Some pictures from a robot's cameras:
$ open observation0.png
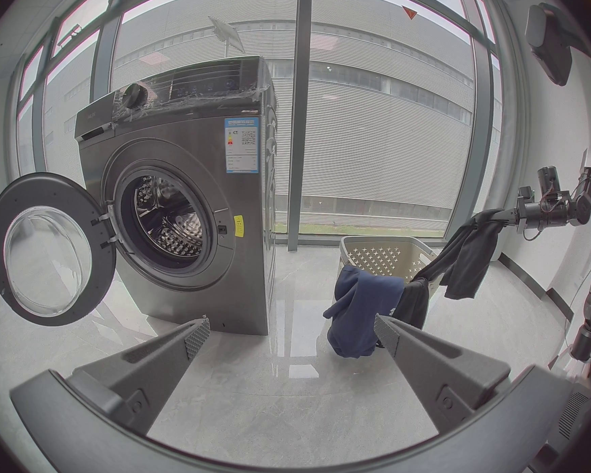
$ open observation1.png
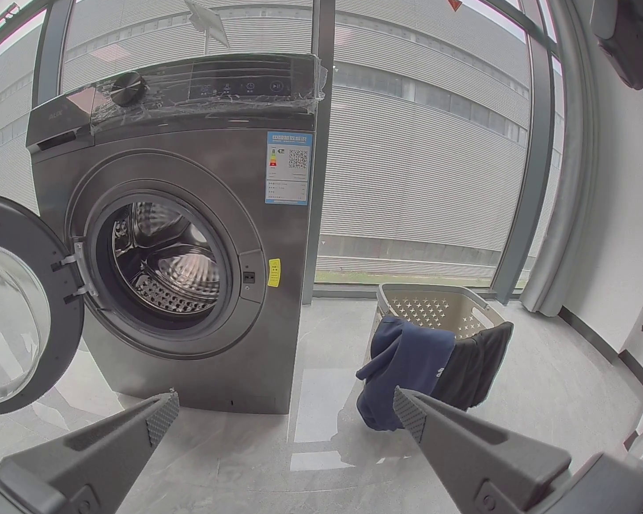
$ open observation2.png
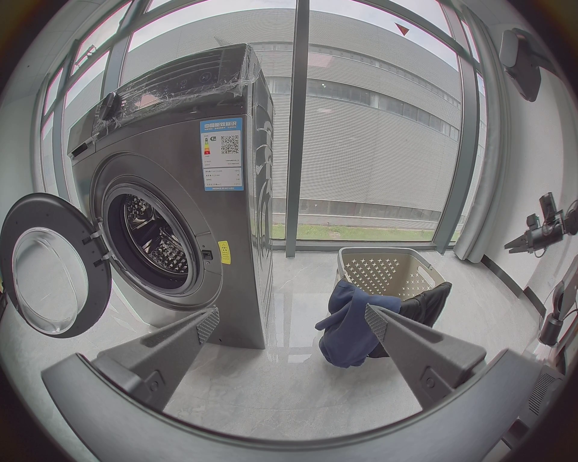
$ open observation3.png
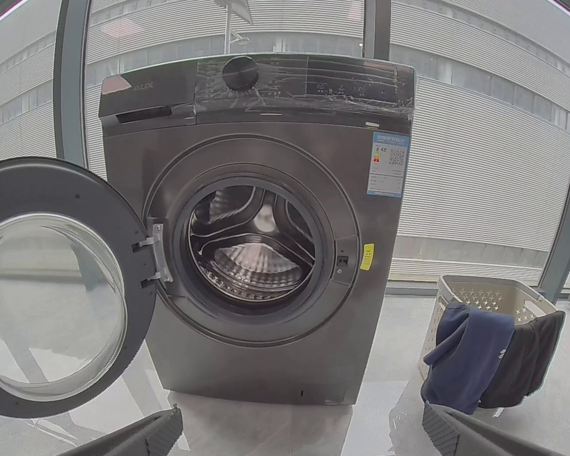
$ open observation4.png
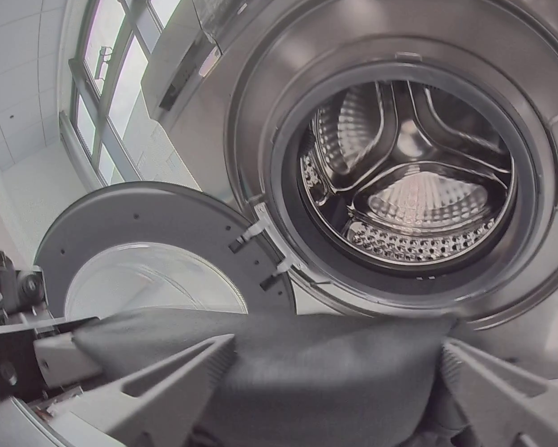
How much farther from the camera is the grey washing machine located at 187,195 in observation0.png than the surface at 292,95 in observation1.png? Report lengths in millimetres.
63 mm
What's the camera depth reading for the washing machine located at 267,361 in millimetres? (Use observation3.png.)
573 mm
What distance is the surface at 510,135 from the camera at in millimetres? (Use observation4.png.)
123 mm
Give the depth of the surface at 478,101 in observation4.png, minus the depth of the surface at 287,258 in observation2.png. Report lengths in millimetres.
-943 mm
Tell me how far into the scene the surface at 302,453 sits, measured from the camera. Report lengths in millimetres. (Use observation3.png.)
479 mm
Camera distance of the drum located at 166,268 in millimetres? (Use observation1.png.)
641 mm
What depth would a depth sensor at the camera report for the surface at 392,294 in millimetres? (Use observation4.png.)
311 mm
